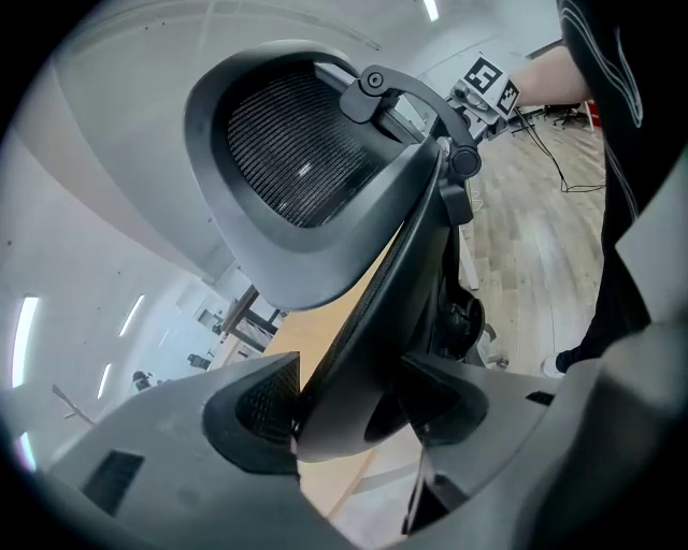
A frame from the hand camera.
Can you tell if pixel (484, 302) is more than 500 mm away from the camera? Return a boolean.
true
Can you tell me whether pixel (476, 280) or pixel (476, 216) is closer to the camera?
pixel (476, 280)
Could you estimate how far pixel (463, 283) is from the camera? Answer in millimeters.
1107 mm
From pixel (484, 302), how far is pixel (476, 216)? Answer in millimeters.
1071 mm
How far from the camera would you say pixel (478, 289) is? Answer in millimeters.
975 mm
